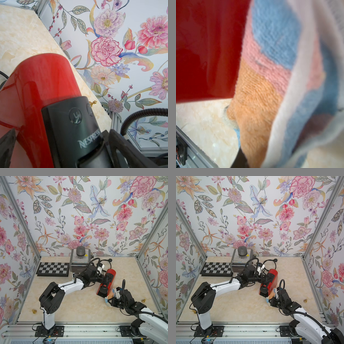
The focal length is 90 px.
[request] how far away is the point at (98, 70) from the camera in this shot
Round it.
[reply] The point at (98, 70) sits 0.57 metres from the camera.
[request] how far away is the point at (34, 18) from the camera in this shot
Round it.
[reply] The point at (34, 18) sits 0.43 metres from the camera.
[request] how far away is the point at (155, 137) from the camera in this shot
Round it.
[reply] The point at (155, 137) sits 0.64 metres from the camera.
